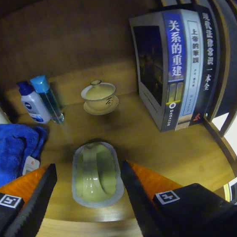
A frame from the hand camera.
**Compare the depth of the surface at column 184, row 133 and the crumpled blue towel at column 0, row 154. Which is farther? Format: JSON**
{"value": "surface at column 184, row 133"}

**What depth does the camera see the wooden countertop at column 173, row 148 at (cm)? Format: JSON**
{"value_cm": 24.3}

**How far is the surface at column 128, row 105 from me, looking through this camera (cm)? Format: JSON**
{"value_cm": 37.3}

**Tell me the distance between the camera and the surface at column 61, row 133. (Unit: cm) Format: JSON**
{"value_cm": 30.9}

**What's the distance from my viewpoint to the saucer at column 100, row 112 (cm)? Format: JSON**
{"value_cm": 34.2}

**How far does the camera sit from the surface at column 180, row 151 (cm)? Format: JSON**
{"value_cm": 23.5}

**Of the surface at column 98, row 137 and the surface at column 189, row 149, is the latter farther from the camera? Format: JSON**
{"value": false}

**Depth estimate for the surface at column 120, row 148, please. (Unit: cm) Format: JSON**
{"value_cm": 26.0}

